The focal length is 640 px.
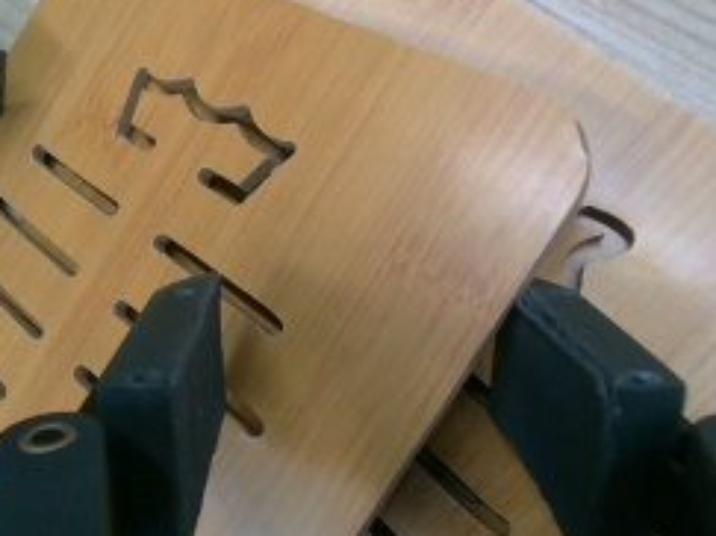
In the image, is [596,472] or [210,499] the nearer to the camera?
[596,472]

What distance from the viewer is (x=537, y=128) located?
0.090m

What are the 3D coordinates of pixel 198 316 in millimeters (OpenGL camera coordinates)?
(-21, -6, -82)

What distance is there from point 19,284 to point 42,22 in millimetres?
64

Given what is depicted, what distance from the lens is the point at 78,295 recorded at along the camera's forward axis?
0.133 metres

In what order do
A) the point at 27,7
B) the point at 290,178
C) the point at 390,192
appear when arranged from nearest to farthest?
the point at 390,192, the point at 290,178, the point at 27,7

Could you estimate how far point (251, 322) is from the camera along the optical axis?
108 mm

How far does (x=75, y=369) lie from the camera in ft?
0.417

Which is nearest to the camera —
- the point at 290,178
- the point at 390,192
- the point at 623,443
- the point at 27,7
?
the point at 623,443

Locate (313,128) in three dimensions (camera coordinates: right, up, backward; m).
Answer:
(-0.008, 0.024, -0.108)

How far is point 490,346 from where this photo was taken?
93mm

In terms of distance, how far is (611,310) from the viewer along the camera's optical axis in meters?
0.107

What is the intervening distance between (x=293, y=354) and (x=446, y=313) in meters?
0.031

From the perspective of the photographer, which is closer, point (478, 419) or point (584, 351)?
point (584, 351)

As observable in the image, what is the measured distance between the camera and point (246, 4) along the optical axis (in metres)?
0.130

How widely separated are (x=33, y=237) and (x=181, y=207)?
0.135 ft

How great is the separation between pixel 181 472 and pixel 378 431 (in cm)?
4.6

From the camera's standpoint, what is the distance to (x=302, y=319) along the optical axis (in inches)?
4.50

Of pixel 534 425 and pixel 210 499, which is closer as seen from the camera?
pixel 534 425

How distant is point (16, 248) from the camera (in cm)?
14.1

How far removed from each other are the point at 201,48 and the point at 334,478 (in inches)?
3.53

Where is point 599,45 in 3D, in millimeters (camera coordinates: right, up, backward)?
(44, 41, -122)

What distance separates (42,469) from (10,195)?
106 millimetres
